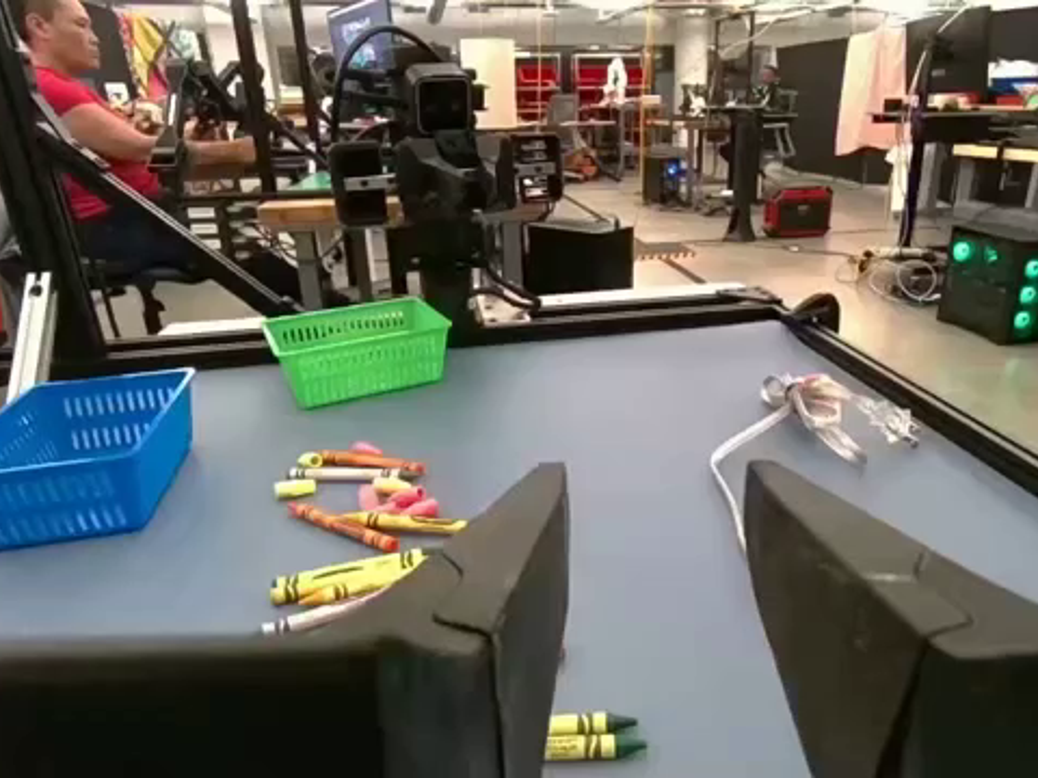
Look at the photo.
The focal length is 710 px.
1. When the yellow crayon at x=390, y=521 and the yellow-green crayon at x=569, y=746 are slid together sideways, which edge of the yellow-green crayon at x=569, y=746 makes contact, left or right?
left
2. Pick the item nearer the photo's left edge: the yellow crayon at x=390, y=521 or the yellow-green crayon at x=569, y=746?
the yellow crayon
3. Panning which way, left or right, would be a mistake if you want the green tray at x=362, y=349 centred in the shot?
right
